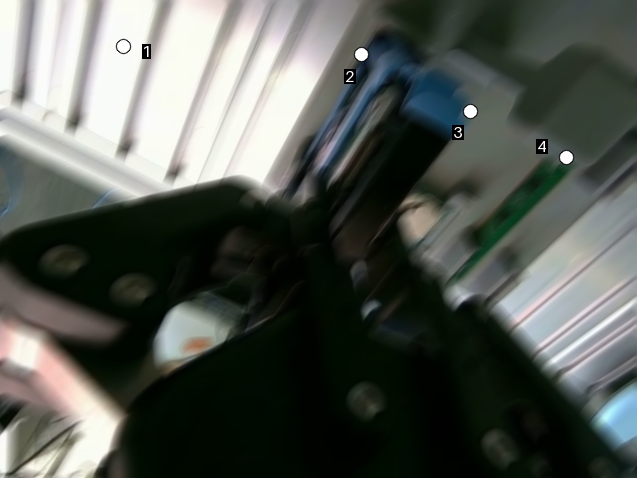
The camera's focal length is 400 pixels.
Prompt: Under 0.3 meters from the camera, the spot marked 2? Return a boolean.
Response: True

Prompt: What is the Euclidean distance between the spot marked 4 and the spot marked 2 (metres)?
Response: 0.122 meters

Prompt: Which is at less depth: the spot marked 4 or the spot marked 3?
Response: The spot marked 4

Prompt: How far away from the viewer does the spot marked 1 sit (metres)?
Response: 0.258 meters

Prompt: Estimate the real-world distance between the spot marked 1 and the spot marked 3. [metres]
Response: 0.230 meters

